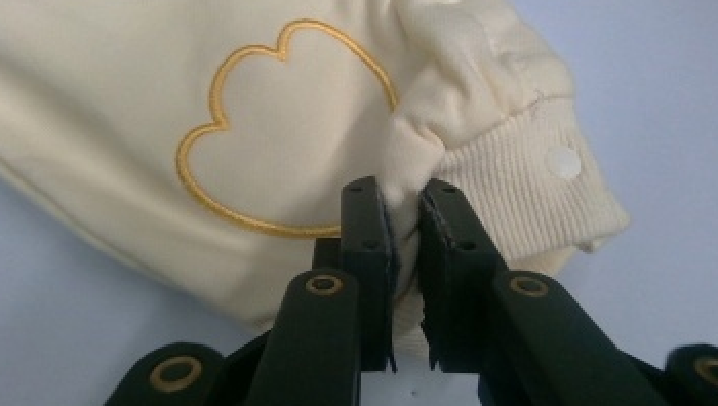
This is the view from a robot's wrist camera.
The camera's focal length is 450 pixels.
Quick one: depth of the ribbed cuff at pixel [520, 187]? Approximately 0.093 metres.
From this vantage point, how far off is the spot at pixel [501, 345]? Maybe 0.065 metres.
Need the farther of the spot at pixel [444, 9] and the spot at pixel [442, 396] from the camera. The spot at pixel [442, 396] sits farther back.
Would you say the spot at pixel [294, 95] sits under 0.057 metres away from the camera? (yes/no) No
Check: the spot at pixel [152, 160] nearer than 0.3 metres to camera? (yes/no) Yes
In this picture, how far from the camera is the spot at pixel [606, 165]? It's roughly 0.152 metres from the lens.
